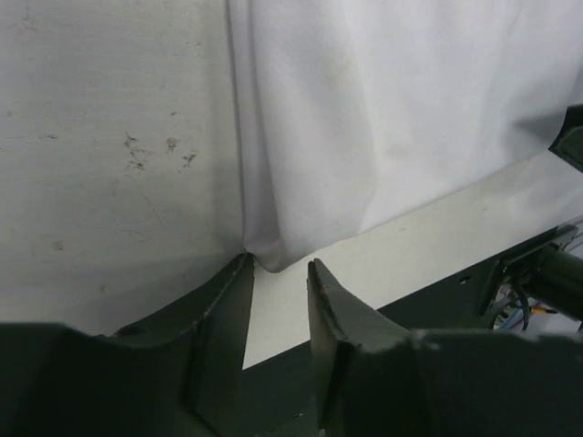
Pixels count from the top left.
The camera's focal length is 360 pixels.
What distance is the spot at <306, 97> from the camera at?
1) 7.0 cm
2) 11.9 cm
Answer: 2
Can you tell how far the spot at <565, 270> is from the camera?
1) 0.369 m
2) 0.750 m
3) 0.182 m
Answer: 1
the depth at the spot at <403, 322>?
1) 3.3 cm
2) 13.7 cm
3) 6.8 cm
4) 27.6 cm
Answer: 4
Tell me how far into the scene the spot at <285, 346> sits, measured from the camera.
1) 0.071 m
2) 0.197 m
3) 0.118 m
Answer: 2
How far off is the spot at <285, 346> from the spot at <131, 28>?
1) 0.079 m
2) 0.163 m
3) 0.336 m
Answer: 2
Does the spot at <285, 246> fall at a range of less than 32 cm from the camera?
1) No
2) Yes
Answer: 2
